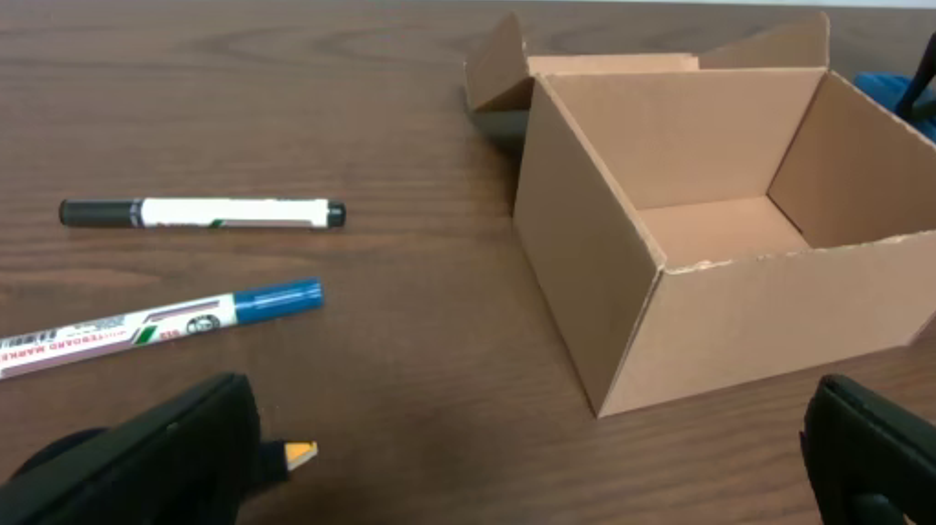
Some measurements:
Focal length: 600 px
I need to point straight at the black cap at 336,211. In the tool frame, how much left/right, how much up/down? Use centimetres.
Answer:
10.4 cm left, 7.9 cm down.
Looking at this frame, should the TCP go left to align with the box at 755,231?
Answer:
No.
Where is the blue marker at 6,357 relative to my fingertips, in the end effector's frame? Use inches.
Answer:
8.2 in left, 3.5 in down, 4.4 in forward.
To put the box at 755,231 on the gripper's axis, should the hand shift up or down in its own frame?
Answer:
Down.
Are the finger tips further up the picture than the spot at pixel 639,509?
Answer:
Yes.
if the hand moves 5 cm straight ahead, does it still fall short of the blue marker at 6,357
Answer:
Yes.
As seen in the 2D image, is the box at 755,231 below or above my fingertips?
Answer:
Above.
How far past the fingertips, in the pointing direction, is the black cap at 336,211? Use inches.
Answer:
~8.6 in.
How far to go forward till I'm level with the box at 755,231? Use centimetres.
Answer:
~26.5 cm.
